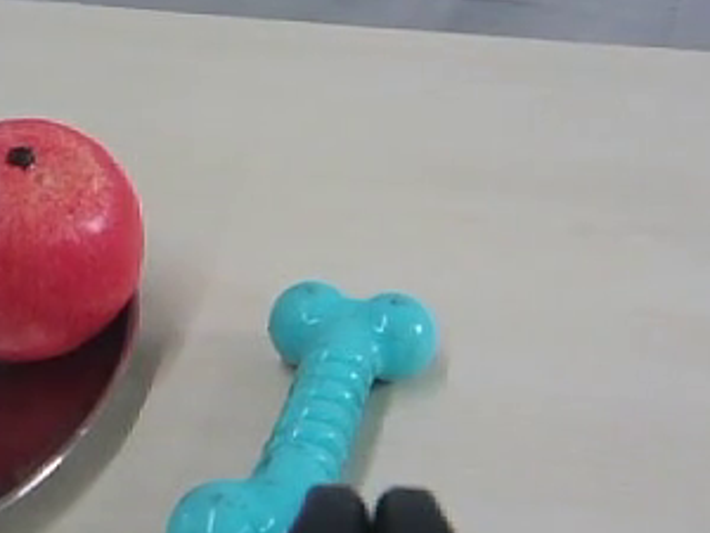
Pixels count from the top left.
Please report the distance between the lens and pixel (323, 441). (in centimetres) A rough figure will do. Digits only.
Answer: 36
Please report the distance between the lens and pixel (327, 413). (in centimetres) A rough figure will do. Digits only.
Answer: 37
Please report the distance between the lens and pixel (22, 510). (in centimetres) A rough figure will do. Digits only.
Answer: 37
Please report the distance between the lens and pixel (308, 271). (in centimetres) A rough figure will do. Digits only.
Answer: 49
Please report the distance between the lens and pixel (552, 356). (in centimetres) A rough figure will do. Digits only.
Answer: 44
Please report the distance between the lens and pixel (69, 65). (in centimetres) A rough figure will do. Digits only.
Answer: 64
